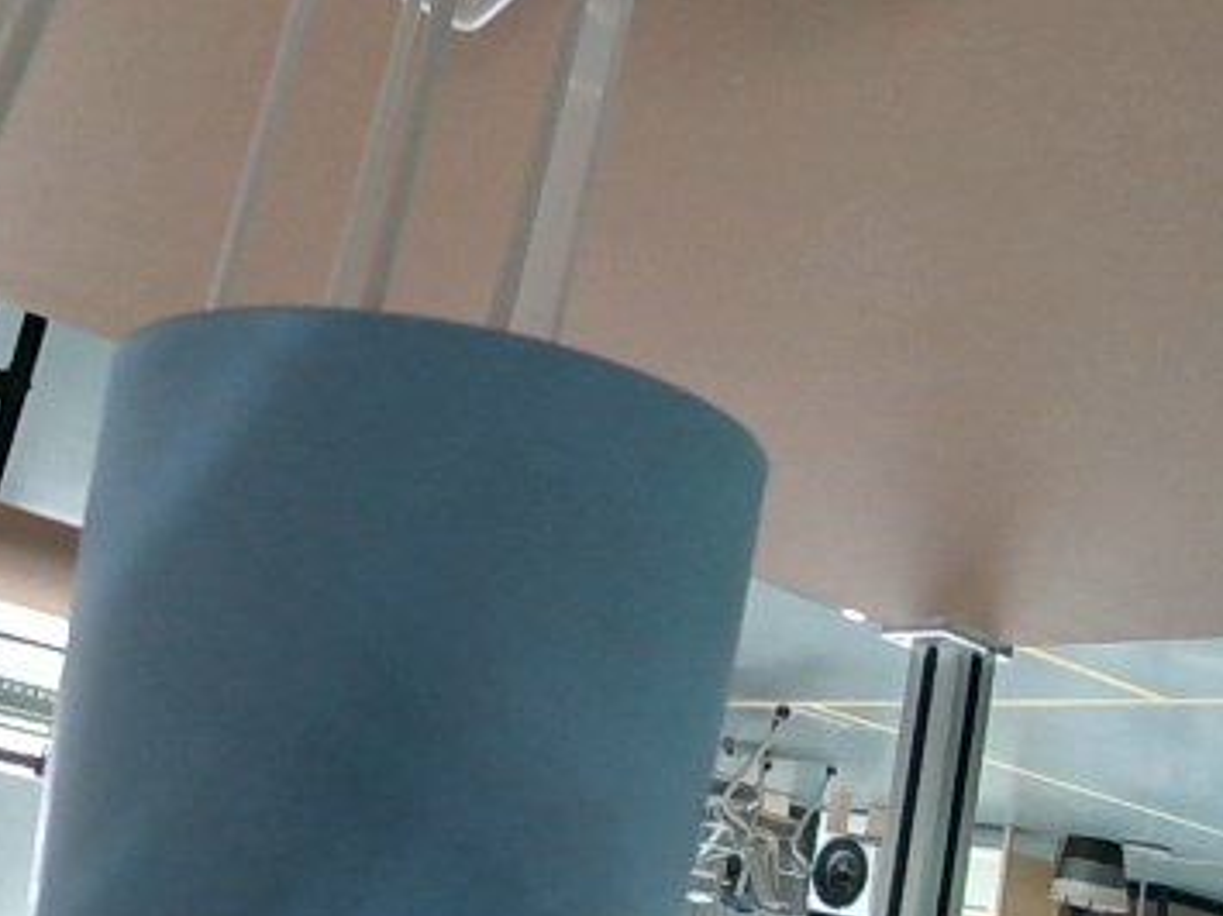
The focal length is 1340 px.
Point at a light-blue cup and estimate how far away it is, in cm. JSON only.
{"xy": [408, 580], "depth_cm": 11.4}
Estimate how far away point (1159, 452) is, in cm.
48.1
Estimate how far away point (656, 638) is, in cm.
12.3
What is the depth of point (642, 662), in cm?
12.2
